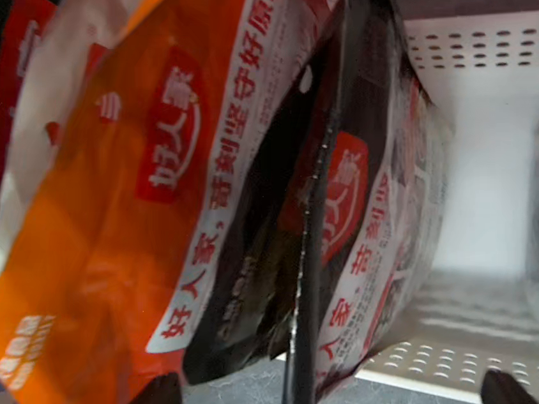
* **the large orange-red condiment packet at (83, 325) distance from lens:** 13 centimeters
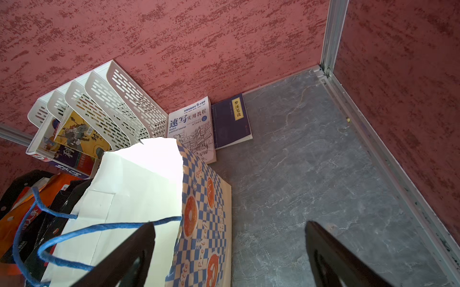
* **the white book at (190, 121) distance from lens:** 62 centimeters
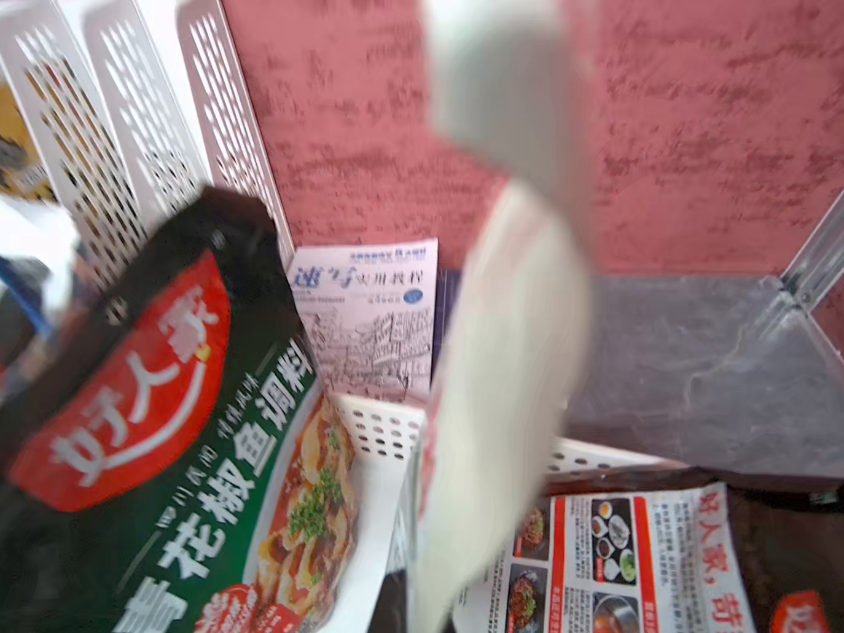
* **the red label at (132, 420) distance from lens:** 16 centimeters
